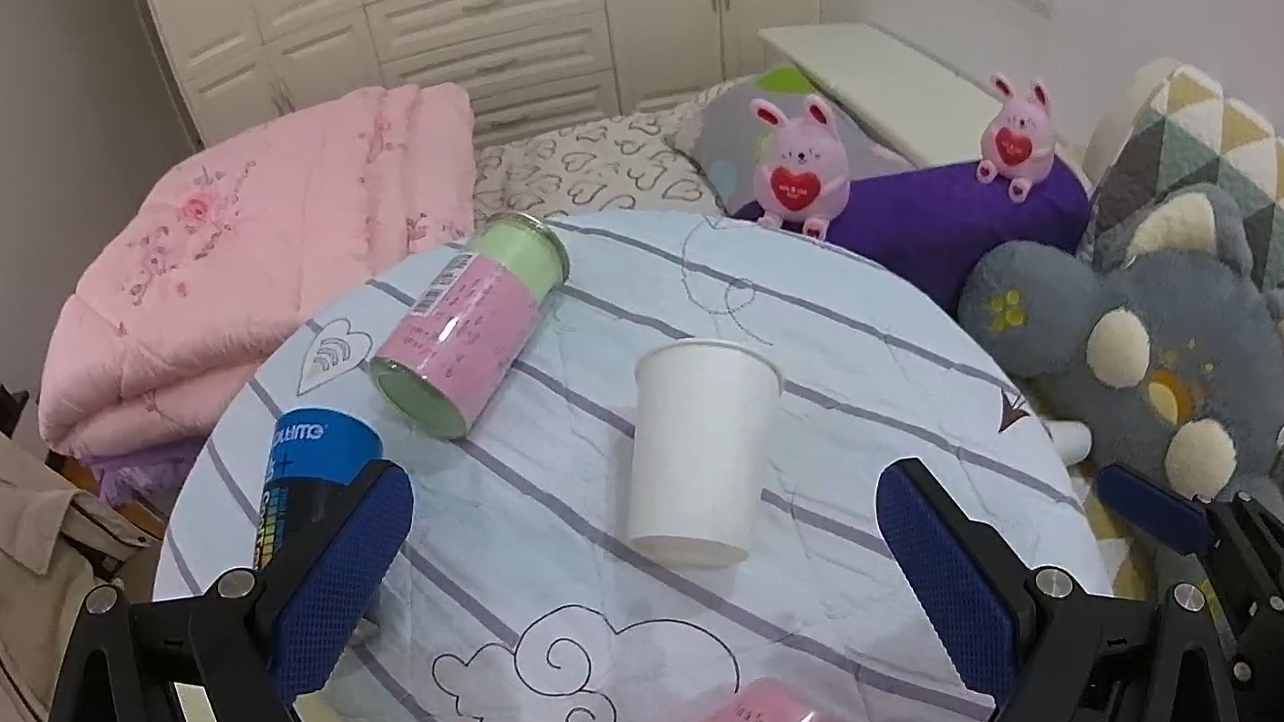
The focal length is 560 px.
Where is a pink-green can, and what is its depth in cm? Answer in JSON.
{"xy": [462, 333], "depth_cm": 28.8}
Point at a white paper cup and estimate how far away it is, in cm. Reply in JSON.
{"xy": [706, 395], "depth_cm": 23.1}
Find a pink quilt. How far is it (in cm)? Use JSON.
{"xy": [295, 210], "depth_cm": 88.3}
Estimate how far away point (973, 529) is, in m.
0.077
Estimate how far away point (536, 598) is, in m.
0.234
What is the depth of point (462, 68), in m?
1.731
